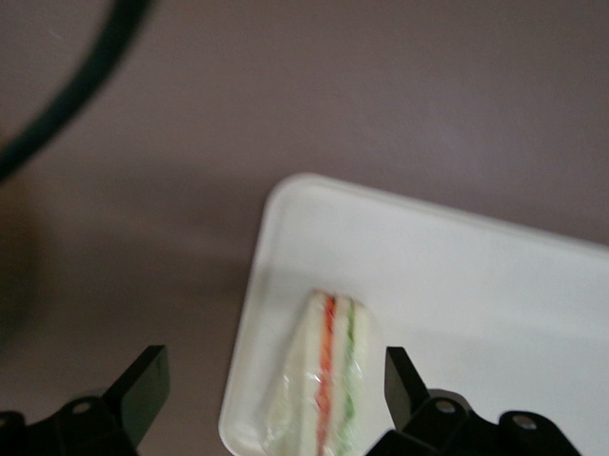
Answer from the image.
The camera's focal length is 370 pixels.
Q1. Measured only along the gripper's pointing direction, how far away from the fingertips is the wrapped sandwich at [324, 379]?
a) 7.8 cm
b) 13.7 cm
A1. b) 13.7 cm

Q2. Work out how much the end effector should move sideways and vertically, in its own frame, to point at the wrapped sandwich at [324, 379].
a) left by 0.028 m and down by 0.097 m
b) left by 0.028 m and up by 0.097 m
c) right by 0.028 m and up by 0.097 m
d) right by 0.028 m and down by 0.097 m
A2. d) right by 0.028 m and down by 0.097 m

